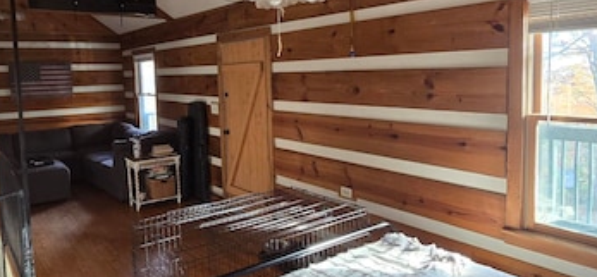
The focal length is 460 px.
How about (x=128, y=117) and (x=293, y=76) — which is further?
(x=128, y=117)

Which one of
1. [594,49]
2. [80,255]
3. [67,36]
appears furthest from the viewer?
[67,36]

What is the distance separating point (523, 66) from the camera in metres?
2.63

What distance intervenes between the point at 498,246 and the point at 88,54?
7132 mm

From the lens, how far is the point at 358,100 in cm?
369

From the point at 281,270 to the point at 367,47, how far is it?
72.7 inches

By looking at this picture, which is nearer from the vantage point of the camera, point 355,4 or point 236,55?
point 355,4

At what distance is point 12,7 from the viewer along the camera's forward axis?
279 cm

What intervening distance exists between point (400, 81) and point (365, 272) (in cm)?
148

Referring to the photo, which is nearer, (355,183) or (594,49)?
(594,49)

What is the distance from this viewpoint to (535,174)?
271 centimetres

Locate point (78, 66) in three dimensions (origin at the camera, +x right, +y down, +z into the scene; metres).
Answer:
(-3.76, -1.24, 7.60)

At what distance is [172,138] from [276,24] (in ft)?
7.54

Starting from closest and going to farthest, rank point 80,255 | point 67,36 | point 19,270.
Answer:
point 19,270 < point 80,255 < point 67,36

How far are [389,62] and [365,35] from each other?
1.06 ft

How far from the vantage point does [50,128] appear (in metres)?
7.35

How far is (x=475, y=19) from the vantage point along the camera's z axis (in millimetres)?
2831

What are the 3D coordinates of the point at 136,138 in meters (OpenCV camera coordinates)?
(-1.96, -0.01, 5.47)

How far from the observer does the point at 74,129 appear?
23.9 feet

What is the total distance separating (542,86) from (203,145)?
398 cm

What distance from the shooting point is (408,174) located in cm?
338

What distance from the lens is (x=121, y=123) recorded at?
762 cm

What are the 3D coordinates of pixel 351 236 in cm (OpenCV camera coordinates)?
(33, 61, 292)
